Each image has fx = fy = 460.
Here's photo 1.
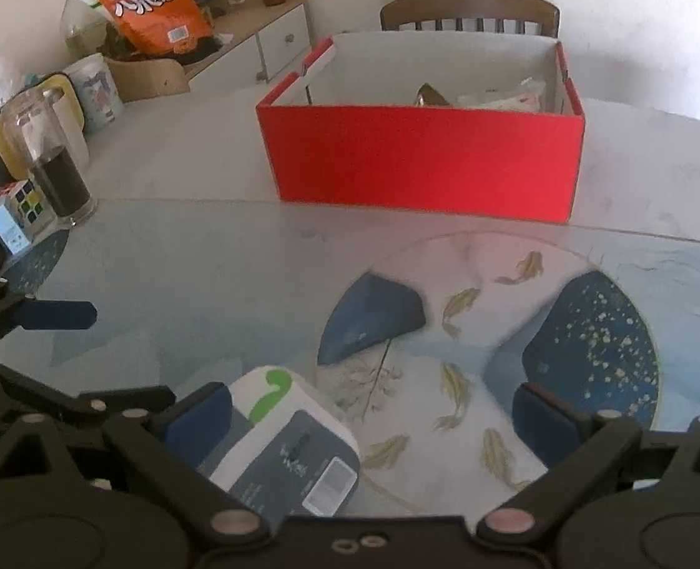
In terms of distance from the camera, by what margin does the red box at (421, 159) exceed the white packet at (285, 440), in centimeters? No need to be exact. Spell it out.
Fifteen centimetres.
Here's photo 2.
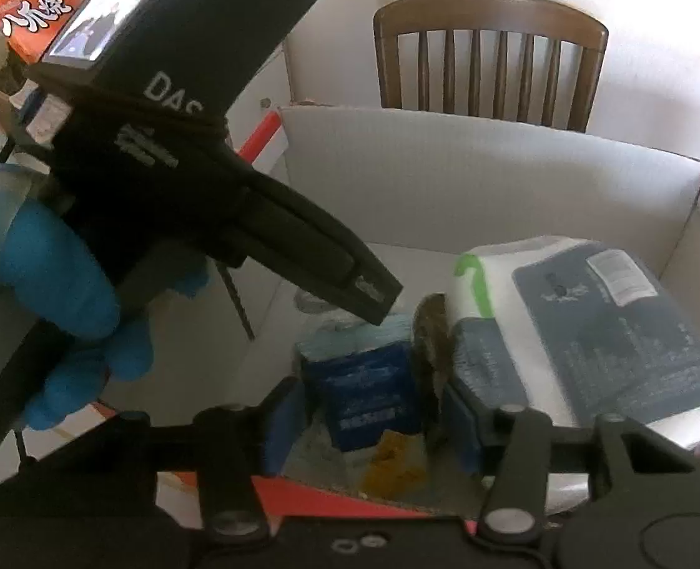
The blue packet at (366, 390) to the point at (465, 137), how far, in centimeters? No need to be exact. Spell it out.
Fifteen centimetres.
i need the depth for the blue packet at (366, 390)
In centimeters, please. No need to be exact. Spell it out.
Twenty centimetres.
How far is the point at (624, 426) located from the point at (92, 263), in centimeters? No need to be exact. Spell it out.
Twelve centimetres.
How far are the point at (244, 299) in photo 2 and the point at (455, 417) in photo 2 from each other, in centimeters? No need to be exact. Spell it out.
Nineteen centimetres.
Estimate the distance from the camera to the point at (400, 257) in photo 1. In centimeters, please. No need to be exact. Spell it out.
Thirty-eight centimetres.
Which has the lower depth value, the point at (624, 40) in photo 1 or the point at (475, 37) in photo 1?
The point at (475, 37) in photo 1.
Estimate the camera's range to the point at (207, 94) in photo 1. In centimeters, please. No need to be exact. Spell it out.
Seventy-two centimetres.
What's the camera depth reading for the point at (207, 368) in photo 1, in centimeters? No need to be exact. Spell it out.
Thirty-three centimetres.
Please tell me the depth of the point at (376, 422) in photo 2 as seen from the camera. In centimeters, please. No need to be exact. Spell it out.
Twenty centimetres.
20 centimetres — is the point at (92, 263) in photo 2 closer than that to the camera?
Yes.
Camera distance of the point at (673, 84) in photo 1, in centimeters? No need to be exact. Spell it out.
Ninety-seven centimetres.
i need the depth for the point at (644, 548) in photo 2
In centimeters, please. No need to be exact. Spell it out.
Five centimetres.
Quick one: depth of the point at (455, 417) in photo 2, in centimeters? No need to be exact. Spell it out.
Eleven centimetres.
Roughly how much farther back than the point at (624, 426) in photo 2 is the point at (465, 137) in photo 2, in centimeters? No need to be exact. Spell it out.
Seventeen centimetres.
